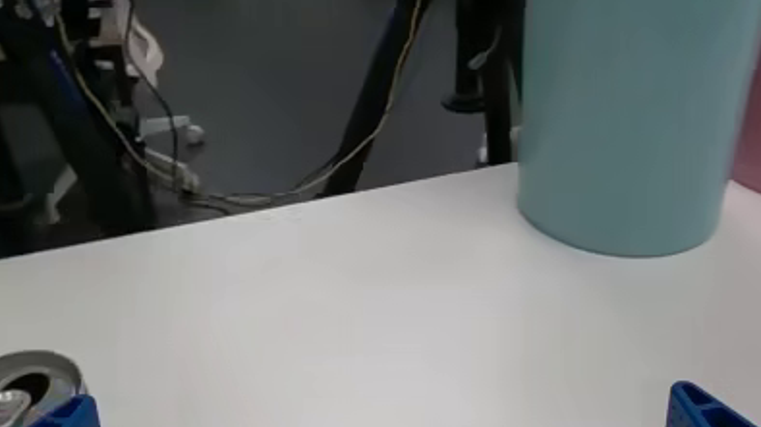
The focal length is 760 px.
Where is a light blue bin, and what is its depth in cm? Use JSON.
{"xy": [644, 41], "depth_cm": 44.0}
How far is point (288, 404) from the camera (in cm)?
39.6
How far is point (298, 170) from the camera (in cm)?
252.6
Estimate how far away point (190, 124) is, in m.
2.680
